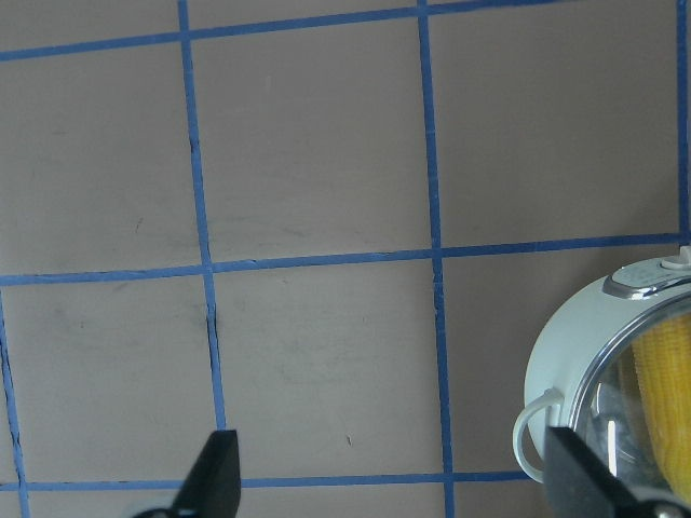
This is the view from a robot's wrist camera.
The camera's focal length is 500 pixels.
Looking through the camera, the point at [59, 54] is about 520 mm away.
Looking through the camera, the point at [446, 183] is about 501 mm away.
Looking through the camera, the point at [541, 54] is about 483 mm away.
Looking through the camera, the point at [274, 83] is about 505 mm away.
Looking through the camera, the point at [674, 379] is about 409 mm away.
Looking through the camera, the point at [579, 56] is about 480 mm away.
